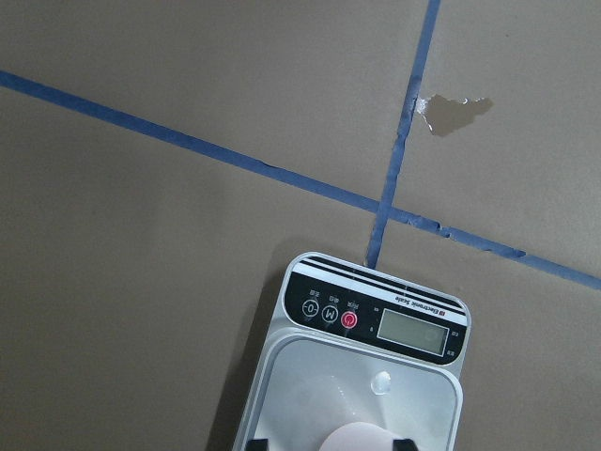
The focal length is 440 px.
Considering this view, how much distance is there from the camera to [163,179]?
307 mm

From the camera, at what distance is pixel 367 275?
315 millimetres

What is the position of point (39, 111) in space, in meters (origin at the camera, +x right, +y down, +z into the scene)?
(-0.175, -0.078, 0.292)

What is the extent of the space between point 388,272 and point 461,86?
0.558 feet

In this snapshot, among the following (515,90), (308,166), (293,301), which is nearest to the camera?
(293,301)

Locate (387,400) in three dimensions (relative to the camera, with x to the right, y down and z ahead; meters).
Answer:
(0.059, 0.117, 0.297)

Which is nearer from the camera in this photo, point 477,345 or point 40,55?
point 40,55

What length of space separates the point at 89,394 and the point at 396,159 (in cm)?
27.7

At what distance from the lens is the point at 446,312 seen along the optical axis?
32.7 cm

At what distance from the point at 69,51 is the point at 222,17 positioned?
10.9 centimetres

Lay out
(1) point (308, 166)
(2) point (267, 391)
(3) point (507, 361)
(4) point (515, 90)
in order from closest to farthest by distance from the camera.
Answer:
1. (2) point (267, 391)
2. (1) point (308, 166)
3. (3) point (507, 361)
4. (4) point (515, 90)

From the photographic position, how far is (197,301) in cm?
30.5

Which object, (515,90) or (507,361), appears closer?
(507,361)

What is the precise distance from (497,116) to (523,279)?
14.1cm

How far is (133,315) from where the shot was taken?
29.5 cm

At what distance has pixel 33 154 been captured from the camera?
0.289m

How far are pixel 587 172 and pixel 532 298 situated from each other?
128 mm

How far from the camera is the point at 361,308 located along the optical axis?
12.27 inches

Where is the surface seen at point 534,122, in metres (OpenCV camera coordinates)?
(0.205, -0.093, 0.383)

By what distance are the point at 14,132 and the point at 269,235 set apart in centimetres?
18.3

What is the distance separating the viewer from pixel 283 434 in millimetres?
280

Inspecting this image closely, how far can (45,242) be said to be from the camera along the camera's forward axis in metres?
0.286

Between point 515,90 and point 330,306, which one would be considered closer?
point 330,306
